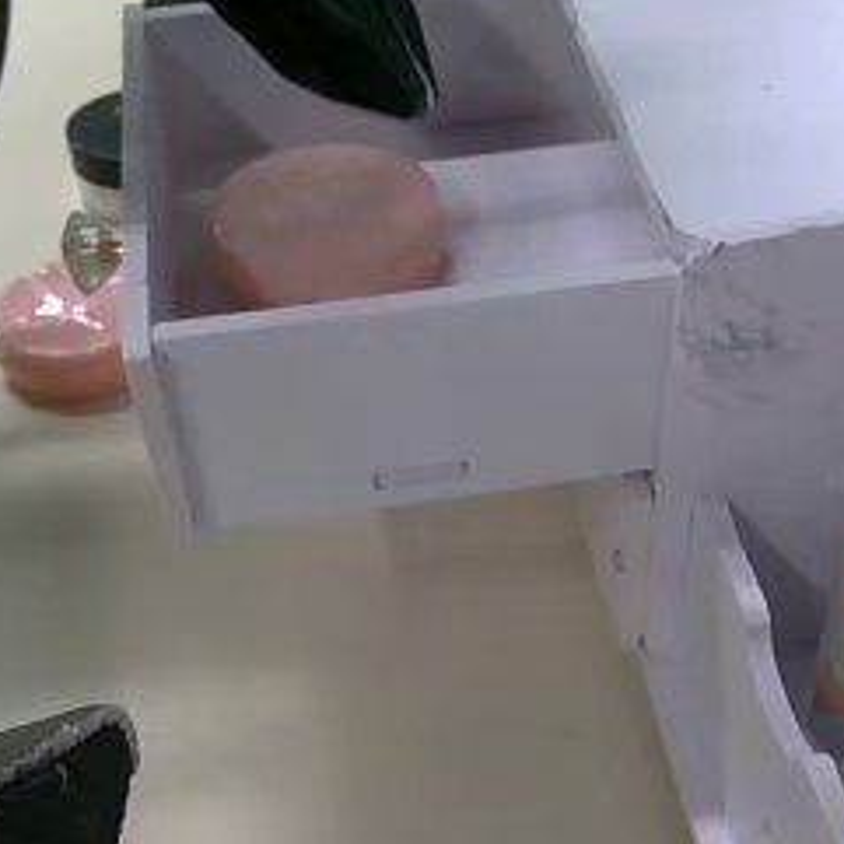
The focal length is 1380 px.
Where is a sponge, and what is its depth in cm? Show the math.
Location: (327, 225)
Edge pixels: (216, 235), (442, 210)
Apparent size = sqrt((442 - 216)**2 + (235 - 210)**2) = 227 px
True size ~ 5.3 cm
Depth = focal length * true size / apparent size = 1380 * 5.3 / 227 = 32.2 cm
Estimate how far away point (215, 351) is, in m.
0.248
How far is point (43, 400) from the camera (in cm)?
40.7
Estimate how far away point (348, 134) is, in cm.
36.2
